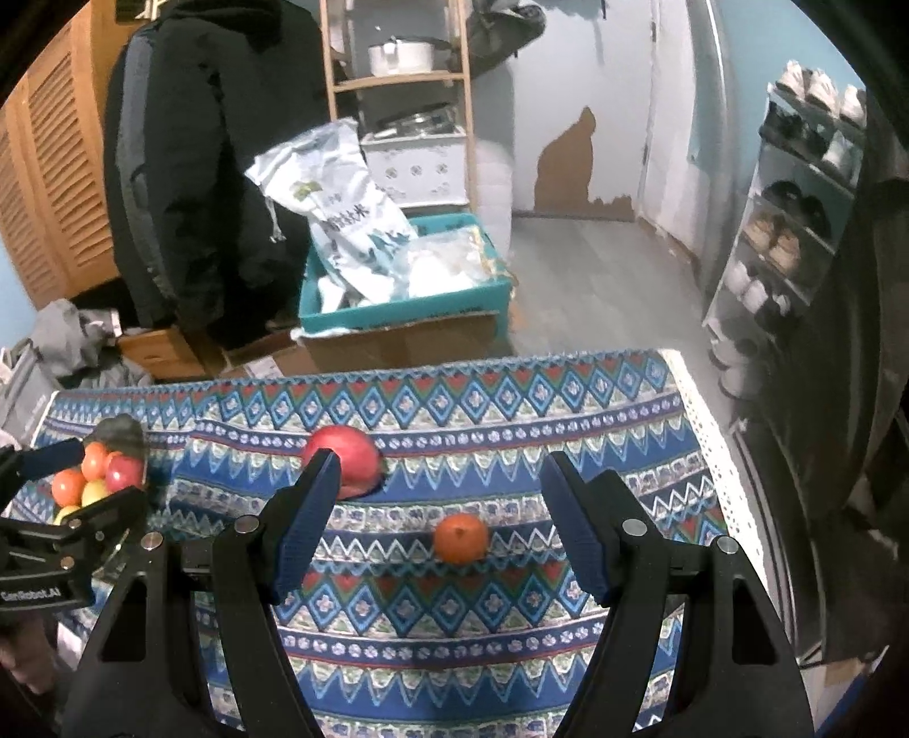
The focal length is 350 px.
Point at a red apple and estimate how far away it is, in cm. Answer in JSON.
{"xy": [361, 462], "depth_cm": 27.7}
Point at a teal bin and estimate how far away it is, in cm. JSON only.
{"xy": [487, 298], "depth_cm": 55.3}
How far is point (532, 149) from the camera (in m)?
1.31
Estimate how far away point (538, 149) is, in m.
1.31
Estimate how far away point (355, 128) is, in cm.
52.0
